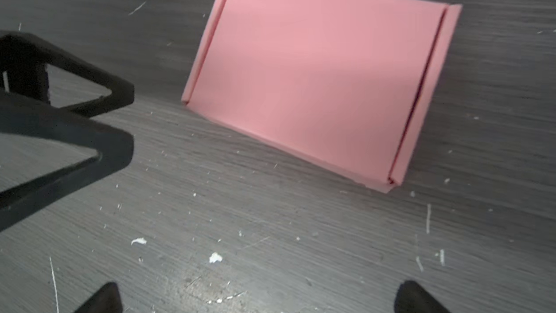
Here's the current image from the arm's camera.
- In which horizontal direction in the image should the gripper be moved to increase its clearance from the pink paper box at 320,61?
- left
- Is advancing the gripper 6 centimeters enough to take its fingertips past the pink paper box at 320,61? Yes or no?
- no
